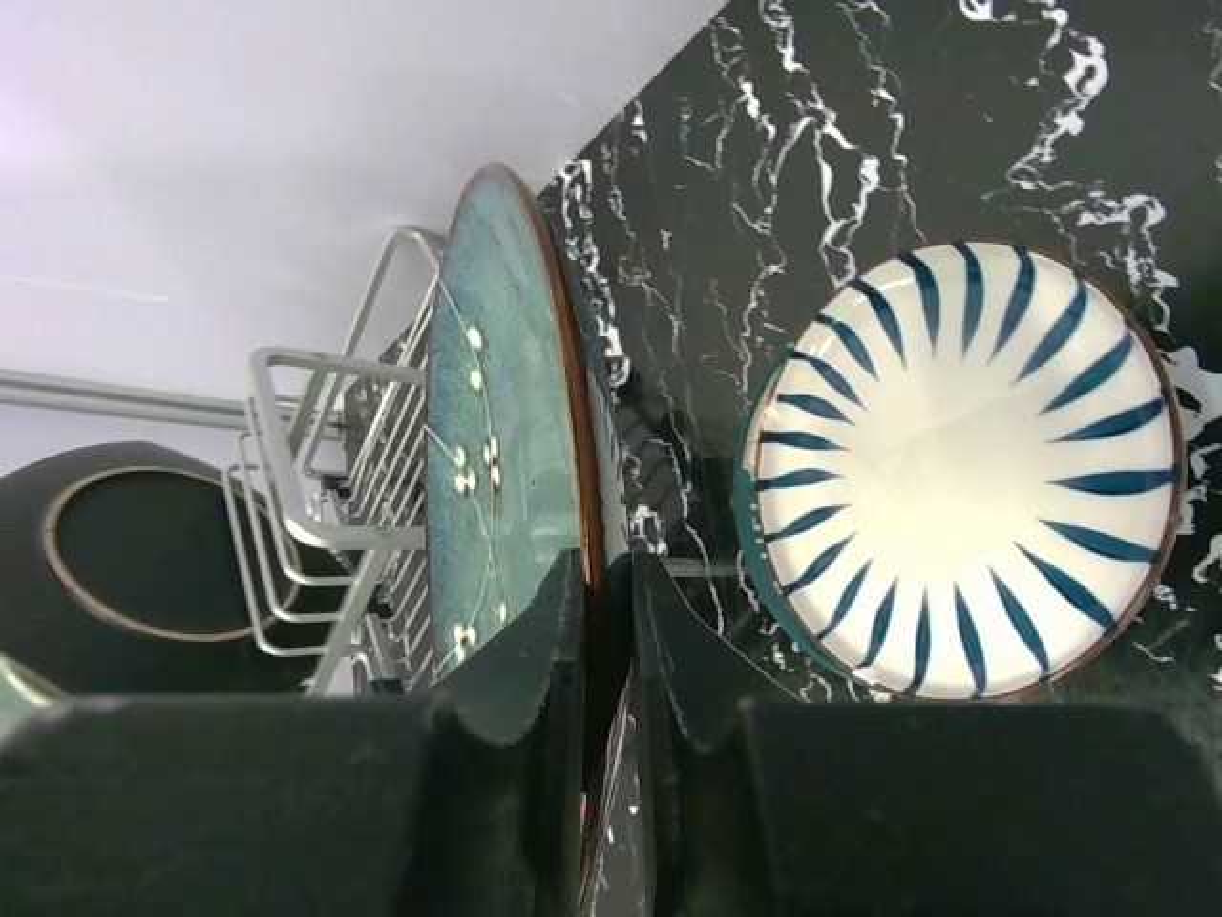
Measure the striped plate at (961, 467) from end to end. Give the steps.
Real size ≈ 19.5 cm
Opposite edges: (863, 678), (1068, 268)
Size in pixels = sqrt((1068 - 863)^2 + (678 - 268)^2) = 458 px
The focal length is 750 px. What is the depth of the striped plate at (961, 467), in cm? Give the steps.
Distance from the camera = focal length * real size / size in pixels = 750 * 19.5 / 458 = 31.9 cm
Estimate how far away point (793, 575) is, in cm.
39.0
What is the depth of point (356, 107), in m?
0.54
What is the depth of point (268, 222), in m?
0.64
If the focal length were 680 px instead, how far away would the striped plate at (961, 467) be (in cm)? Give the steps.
Distance from the camera = focal length * real size / size in pixels = 680 * 19.5 / 458 = 29.0 cm
